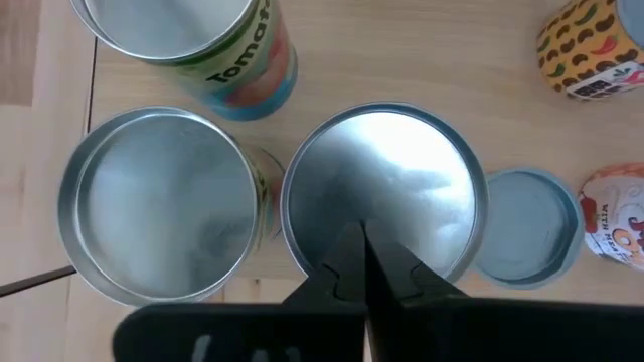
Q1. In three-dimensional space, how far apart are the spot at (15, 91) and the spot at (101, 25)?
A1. around 22.8 cm

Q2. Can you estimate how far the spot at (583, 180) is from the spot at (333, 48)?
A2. around 17.3 cm

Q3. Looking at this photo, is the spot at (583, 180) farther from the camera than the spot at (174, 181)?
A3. yes

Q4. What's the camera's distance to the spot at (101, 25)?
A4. around 10.4 cm

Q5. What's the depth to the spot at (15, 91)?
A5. around 25.3 cm

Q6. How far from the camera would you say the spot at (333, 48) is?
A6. around 19.9 cm

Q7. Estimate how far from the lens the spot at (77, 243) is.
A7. around 10.6 cm

